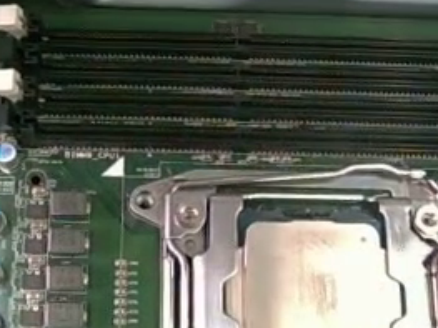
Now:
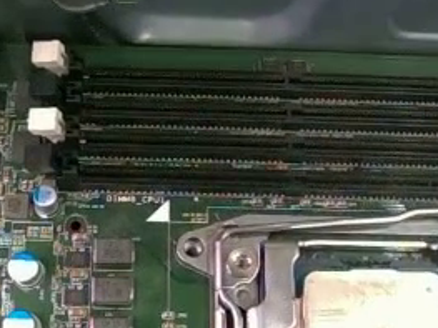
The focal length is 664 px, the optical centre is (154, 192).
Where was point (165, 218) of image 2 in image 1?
[120, 173]
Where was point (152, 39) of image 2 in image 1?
[111, 1]
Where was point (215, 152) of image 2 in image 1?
[168, 110]
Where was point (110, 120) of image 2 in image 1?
[69, 80]
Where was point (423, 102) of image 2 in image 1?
[369, 62]
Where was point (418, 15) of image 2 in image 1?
out of view
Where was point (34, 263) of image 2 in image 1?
out of view
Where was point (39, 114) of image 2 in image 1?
out of view
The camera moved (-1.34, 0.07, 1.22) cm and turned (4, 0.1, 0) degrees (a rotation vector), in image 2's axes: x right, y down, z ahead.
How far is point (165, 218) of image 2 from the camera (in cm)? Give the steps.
In image 1: (120, 173)
Lens distortion: small
Corrected for the turn = (120, 173) rotated by (-4, -0.1, 0) degrees = (119, 219)
Disparity in x = 119 - 165 = -46 px
Pixels from centre = 119 - 154 = -35 px
Depth = (focal length * move right - pixels from centre * move ahead) / disparity = (664 * (-1.34) - (-35) * 1.22) / (-46) = (-889.76 - (-42.7)) / (-46) = -847.06 / (-46) = 18.4 cm
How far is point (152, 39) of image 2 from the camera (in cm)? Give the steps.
In image 1: (111, 1)
Lens distortion: small
Corrected for the turn = (111, 1) rotated by (-4, -0.1, 0) degrees = (111, 50)
Disparity in x = 111 - 152 = -41 px
Pixels from centre = 111 - 154 = -43 px
Depth = (focal length * move right - pixels from centre * move ahead) / disparity = (664 * (-1.34) - (-43) * 1.22) / (-41) = (-889.76 - (-52.46)) / (-41) = -837.3 / (-41) = 20.4 cm
